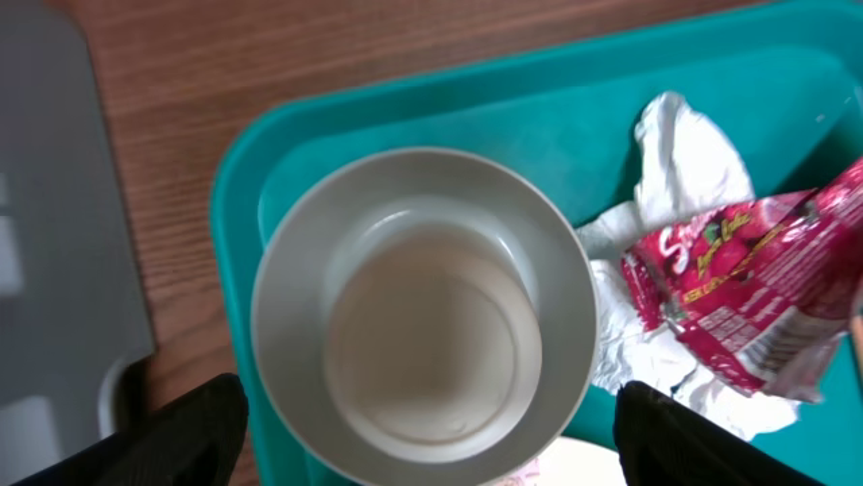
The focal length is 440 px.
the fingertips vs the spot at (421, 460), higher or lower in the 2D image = higher
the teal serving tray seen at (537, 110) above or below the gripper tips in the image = above
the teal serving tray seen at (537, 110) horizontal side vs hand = right
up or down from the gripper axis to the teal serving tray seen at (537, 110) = up
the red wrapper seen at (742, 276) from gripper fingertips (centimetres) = 13
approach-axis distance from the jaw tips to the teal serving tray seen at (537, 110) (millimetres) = 129
